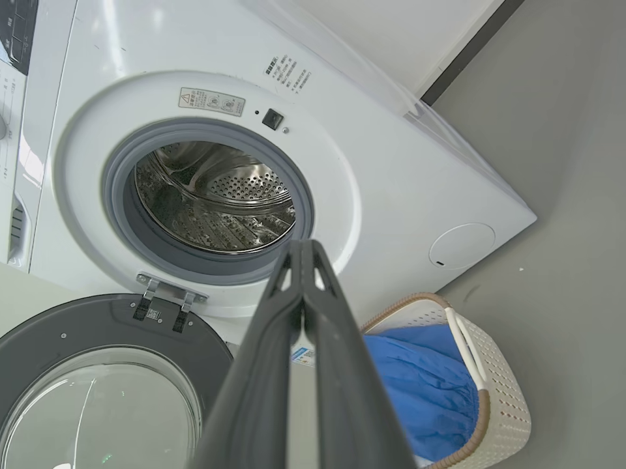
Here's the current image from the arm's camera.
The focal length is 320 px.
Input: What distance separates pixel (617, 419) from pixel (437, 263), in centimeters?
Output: 30.6
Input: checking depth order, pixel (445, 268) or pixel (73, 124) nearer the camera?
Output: pixel (73, 124)
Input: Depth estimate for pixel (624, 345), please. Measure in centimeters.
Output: 41.2
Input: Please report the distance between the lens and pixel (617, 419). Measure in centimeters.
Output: 38.7
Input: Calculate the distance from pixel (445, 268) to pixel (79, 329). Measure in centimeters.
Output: 64.9
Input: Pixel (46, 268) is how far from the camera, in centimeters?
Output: 55.6
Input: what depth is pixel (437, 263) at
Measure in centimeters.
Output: 59.6
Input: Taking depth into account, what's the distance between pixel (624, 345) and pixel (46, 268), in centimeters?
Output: 89.7
